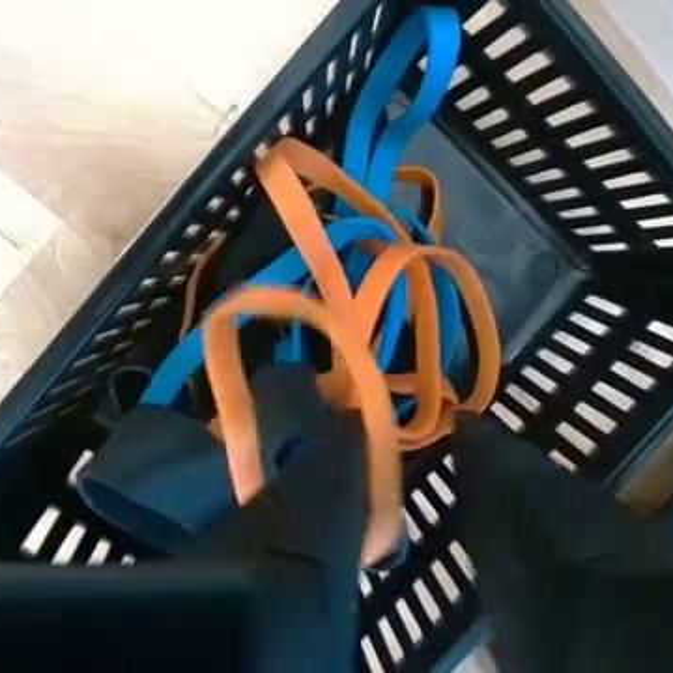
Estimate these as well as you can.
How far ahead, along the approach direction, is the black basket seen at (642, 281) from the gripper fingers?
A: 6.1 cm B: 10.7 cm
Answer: A
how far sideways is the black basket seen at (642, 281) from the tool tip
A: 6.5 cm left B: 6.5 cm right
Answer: B
